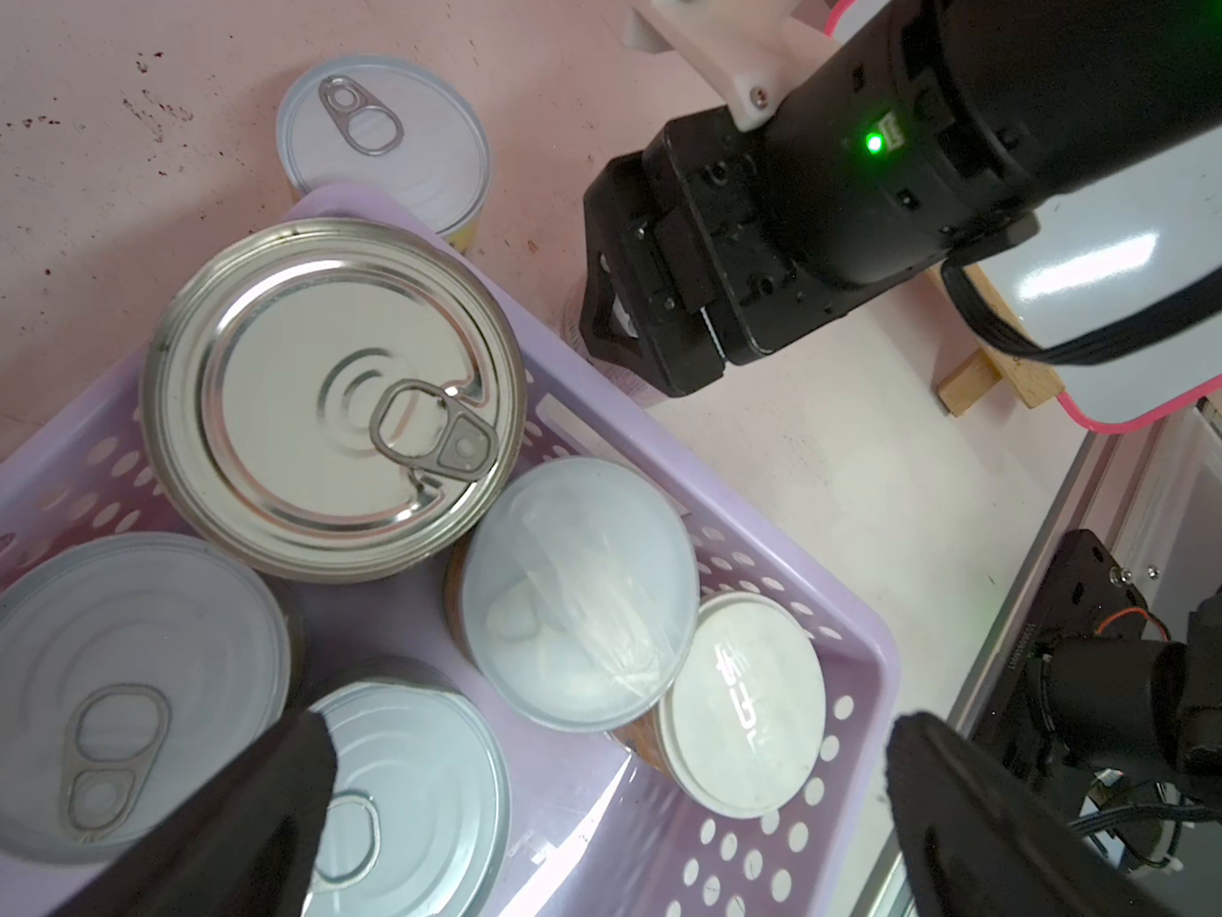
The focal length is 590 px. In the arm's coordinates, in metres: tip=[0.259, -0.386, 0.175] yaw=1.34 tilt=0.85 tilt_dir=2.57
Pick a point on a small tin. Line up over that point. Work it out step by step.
Small tin: pixel (333, 372)
Going straight down, the gripper lands at: (511, 693)
Error right in the picture ≈ -0.053 m
Error up in the picture ≈ 0.073 m
Picture right, in the arm's axes = (cos(yaw), sin(yaw)) = (cos(1.34), sin(1.34)) = (0.229, 0.973)
Picture up, in the arm's axes = (-sin(yaw), cos(yaw)) = (-0.973, 0.229)
Move = error right × picture right + error up × picture up = -0.053 × (0.229, 0.973) + 0.073 × (-0.973, 0.229) = (-0.083, -0.035) m
Goal = tip + move = (0.259, -0.386) + (-0.083, -0.035) = (0.176, -0.421) m
Length of the move = √((-0.083)² + (-0.035)²) = 0.090 m
Lined up before moving (within 0.02 m)? 0.090 ≥ 0.02, so no
